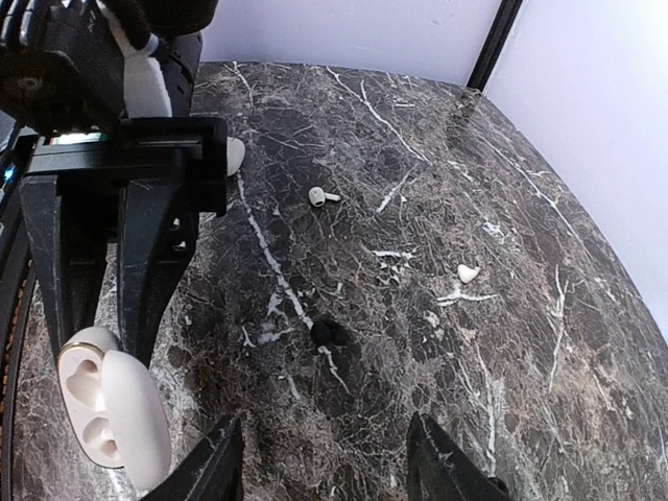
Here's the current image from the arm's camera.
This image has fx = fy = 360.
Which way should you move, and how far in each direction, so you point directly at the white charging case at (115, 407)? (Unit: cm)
6.1 left, 0.9 up
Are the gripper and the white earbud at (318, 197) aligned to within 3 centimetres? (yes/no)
Yes
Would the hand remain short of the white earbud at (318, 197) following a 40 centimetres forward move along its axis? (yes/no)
No
